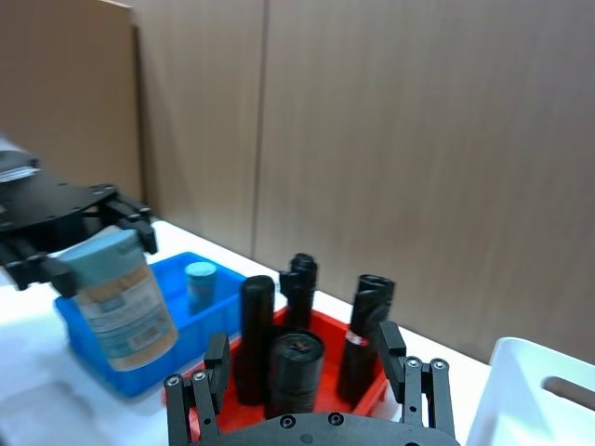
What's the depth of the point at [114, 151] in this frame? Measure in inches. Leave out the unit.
34.9

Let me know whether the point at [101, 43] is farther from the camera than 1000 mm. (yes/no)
no

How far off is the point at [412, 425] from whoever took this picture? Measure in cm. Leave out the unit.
11.5

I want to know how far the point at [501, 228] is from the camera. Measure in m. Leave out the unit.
0.505

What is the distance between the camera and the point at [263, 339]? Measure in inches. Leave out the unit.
16.2

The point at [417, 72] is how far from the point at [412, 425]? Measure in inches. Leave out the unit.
20.2

